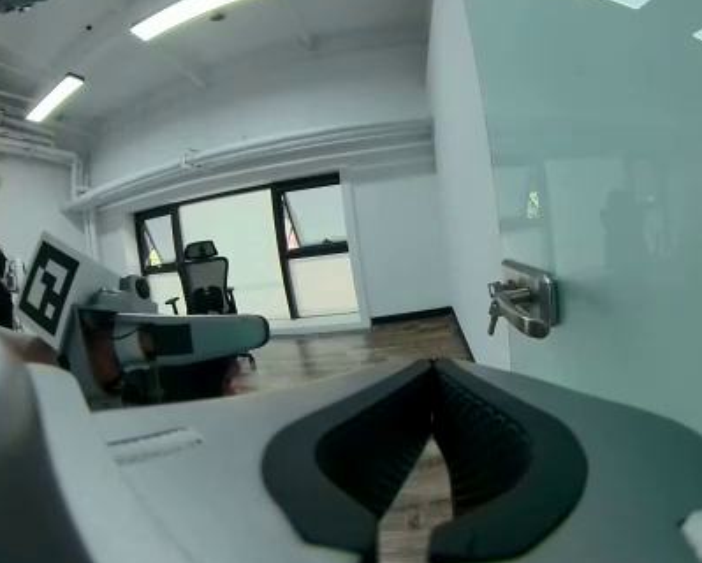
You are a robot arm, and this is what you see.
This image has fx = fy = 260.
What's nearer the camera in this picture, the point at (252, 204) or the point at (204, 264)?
point at (204, 264)
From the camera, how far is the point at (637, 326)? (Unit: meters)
0.14
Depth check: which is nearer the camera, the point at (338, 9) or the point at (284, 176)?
point at (338, 9)
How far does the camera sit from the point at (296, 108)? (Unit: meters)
2.40
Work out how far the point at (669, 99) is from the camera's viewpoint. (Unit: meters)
0.06
